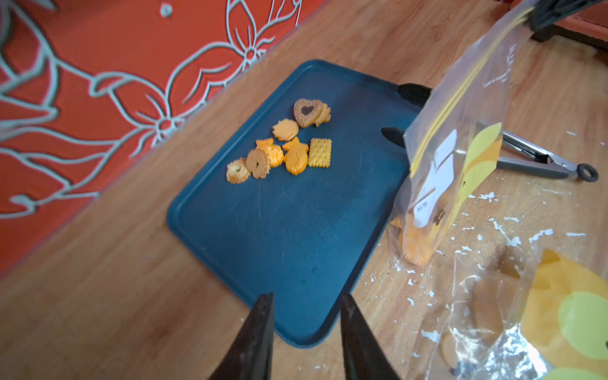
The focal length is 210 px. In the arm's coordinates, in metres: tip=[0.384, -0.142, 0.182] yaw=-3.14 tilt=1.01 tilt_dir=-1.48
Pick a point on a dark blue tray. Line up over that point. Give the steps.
Dark blue tray: at (283, 234)
Where the gripper would land: (329, 312)
Offset right in the image ≈ -0.054 m
Offset up in the image ≈ 0.083 m
Image right, in the arm's axes = (cos(yaw), sin(yaw)) = (cos(-3.14), sin(-3.14)) = (-1.000, -0.002)
Image up, in the arm's axes = (-sin(yaw), cos(yaw)) = (0.002, -1.000)
Move = offset right · image right + offset up · image up = -0.054 · (-1.000, -0.002) + 0.083 · (0.002, -1.000) = (0.054, -0.083) m
Target = tip + move = (0.384, -0.142) + (0.054, -0.083) = (0.438, -0.225) m
Length of the move = √(0.054² + (-0.083)²) = 0.099 m
Lined up already (within 0.02 m)? 0.099 ≥ 0.02, so no
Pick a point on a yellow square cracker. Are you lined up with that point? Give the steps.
Yellow square cracker: at (319, 155)
Where the gripper would land: (329, 312)
Offset right in the image ≈ -0.003 m
Offset up in the image ≈ 0.190 m
Image right, in the arm's axes = (cos(yaw), sin(yaw)) = (cos(-3.14), sin(-3.14)) = (-1.000, -0.002)
Image up, in the arm's axes = (-sin(yaw), cos(yaw)) = (0.002, -1.000)
Move = offset right · image right + offset up · image up = -0.003 · (-1.000, -0.002) + 0.190 · (0.002, -1.000) = (0.003, -0.190) m
Target = tip + move = (0.384, -0.142) + (0.003, -0.190) = (0.387, -0.332) m
Length of the move = √(0.003² + (-0.190)²) = 0.190 m
Lined up (within 0.02 m)? 0.190 ≥ 0.02, so no
